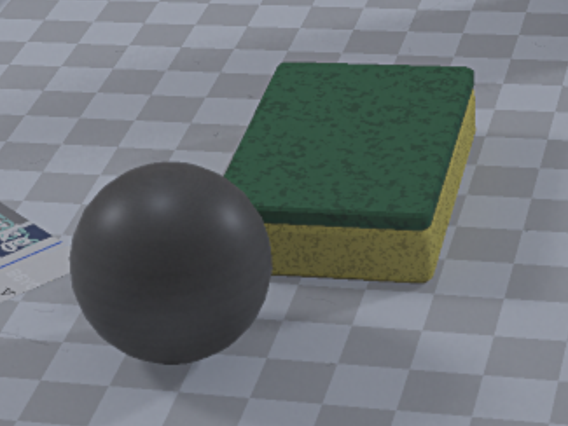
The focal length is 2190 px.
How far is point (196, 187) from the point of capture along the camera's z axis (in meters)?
0.595

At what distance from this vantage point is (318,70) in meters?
0.726

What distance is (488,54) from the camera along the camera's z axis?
2.579ft

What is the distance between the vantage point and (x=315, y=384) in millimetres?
606

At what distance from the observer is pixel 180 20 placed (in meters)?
0.832

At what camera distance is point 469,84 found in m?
0.711
